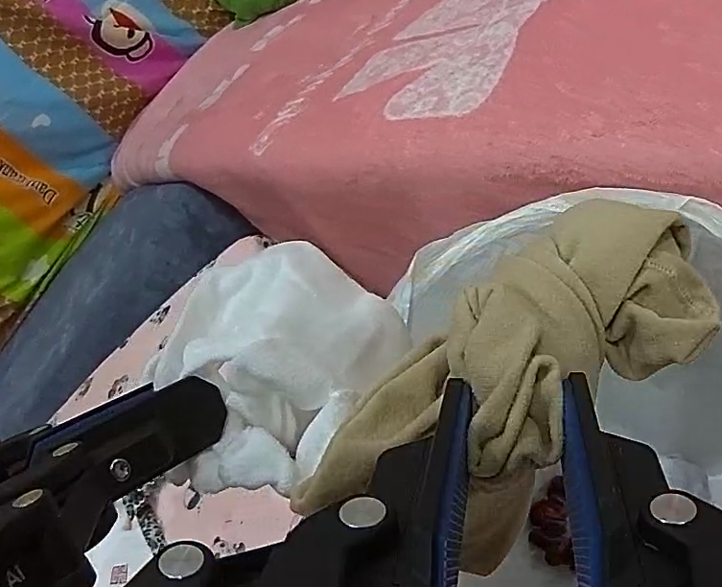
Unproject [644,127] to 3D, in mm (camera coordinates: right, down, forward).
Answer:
(145, -87, 275)

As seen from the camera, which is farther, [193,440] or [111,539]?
[111,539]

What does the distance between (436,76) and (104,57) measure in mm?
918

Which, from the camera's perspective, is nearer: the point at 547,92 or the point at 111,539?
the point at 547,92

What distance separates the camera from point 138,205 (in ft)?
3.303

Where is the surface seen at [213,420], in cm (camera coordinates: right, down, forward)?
(-4.0, 3.3, 15.1)

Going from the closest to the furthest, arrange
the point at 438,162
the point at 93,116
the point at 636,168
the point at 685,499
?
the point at 685,499
the point at 636,168
the point at 438,162
the point at 93,116

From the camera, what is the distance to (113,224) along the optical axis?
105.0cm

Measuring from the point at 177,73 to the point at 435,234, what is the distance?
96.9cm

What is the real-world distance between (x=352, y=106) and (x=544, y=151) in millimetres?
228

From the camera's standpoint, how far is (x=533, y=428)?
4.56 inches

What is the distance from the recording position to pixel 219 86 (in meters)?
0.936

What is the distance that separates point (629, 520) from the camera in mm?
75

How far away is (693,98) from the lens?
26.5 cm

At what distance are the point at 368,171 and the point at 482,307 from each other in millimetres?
333

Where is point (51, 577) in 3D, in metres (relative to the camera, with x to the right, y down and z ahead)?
(-0.057, 0.049, 0.086)

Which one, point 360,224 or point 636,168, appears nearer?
point 636,168

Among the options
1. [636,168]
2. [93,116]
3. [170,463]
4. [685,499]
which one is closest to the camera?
[685,499]

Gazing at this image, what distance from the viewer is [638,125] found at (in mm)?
279

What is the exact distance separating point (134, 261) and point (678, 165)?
2.585 ft

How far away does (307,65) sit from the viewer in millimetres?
713

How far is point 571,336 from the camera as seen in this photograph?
115 mm

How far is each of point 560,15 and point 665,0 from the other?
9.1 centimetres
